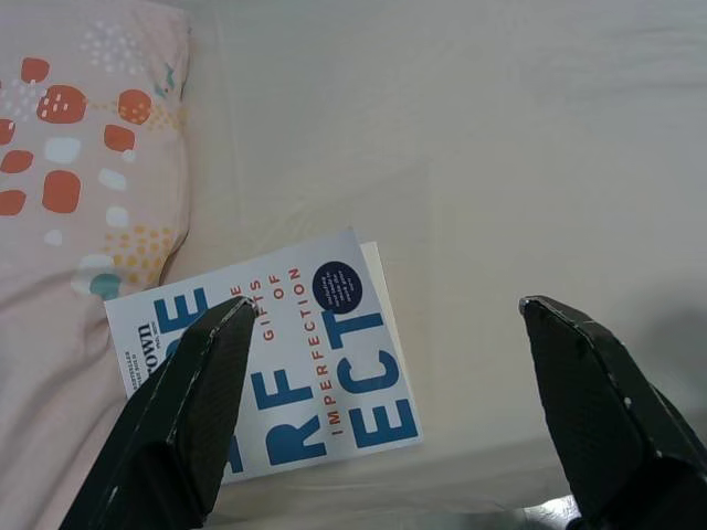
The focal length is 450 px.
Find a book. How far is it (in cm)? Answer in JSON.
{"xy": [327, 398], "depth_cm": 29.8}
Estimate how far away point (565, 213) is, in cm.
32.9
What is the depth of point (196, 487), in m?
0.072
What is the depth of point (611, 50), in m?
0.383
